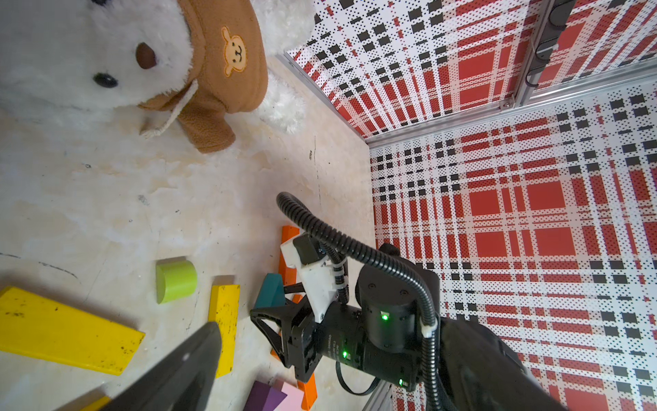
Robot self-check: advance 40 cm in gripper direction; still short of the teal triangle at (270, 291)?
nope
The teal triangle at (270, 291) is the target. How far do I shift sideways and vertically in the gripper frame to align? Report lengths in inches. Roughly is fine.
left: 3 in, down: 6 in
